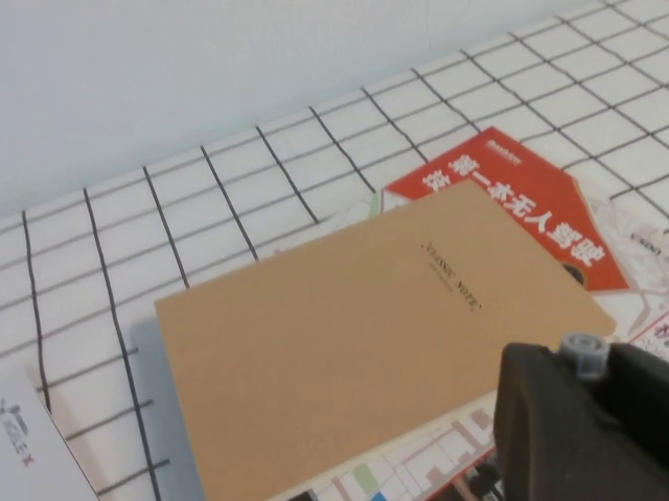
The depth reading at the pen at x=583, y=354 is 11.1cm.
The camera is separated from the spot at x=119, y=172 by 51.0cm.
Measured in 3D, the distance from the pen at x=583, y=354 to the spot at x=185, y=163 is 43.8cm.
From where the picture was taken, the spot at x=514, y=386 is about 10.4cm away.
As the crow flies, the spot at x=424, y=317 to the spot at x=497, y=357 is 4.2cm.
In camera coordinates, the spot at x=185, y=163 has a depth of 50.7cm.
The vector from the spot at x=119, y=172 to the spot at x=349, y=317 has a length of 26.7cm.
